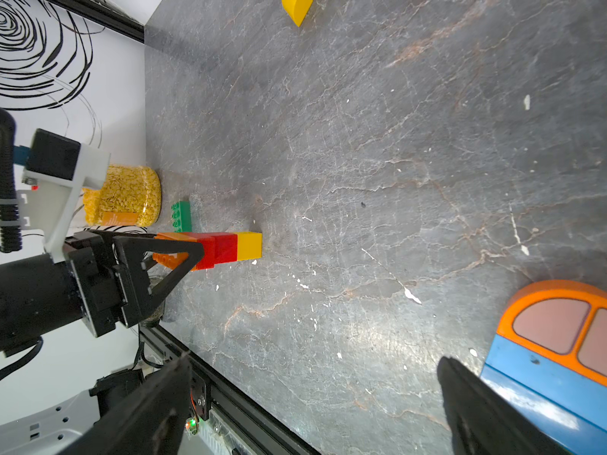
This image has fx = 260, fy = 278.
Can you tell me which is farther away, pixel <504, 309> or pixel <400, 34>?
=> Pixel <400, 34>
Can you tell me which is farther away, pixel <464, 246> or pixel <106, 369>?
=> Pixel <106, 369>
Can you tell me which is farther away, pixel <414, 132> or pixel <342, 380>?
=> Pixel <342, 380>
